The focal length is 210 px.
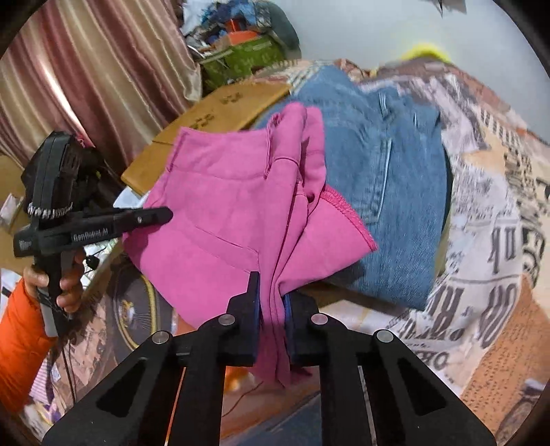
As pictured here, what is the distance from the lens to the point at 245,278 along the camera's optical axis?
14.0 centimetres

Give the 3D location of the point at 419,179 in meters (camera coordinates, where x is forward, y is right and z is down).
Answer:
(0.137, 0.121, -0.039)

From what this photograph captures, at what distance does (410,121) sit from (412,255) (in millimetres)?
154

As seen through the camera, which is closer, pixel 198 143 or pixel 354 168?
pixel 354 168

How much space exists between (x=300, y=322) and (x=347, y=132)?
0.582 feet

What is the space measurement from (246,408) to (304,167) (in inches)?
6.92

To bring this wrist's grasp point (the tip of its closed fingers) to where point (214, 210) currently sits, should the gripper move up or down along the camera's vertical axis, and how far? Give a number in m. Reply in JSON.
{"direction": "up", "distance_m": 0.051}

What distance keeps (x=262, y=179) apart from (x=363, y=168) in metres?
0.085

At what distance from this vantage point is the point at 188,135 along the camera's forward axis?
0.661 feet

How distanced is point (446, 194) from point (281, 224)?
164 mm

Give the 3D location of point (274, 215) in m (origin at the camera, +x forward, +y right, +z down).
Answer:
(0.109, 0.003, -0.006)

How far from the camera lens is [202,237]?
166 millimetres

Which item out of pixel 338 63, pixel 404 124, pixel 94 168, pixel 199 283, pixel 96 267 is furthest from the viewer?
pixel 94 168

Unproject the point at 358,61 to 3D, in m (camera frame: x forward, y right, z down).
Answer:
(0.937, 0.561, -1.045)

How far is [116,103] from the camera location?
3.007 feet

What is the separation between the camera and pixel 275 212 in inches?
4.32

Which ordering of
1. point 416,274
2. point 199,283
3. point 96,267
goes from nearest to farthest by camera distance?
1. point 416,274
2. point 199,283
3. point 96,267

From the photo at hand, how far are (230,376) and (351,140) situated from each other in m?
0.226

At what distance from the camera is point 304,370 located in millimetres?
119

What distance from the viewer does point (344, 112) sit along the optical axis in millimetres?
194

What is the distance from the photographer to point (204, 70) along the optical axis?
1163mm

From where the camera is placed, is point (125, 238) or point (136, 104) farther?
point (136, 104)

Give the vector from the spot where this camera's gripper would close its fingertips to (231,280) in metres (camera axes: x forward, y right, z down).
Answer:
(0.013, -0.027, 0.000)

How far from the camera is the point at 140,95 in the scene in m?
1.005

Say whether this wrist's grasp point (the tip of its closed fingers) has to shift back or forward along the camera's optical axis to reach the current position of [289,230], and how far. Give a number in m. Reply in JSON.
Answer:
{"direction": "back", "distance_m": 0.020}

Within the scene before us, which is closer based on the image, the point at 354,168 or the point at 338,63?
the point at 354,168

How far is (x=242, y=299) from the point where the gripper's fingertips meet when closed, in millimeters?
39
